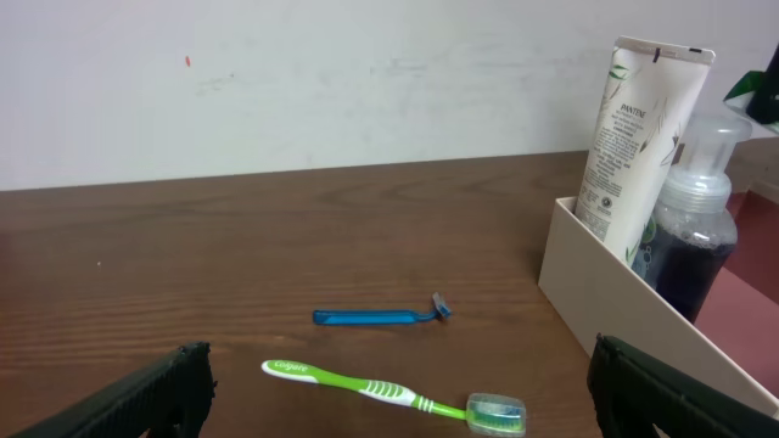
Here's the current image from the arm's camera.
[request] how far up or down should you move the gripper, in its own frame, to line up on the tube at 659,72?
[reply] 0.048 m up
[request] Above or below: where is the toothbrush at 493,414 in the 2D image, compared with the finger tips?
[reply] below
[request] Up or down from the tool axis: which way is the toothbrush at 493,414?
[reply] down
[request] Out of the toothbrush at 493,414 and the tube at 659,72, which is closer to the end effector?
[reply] the toothbrush
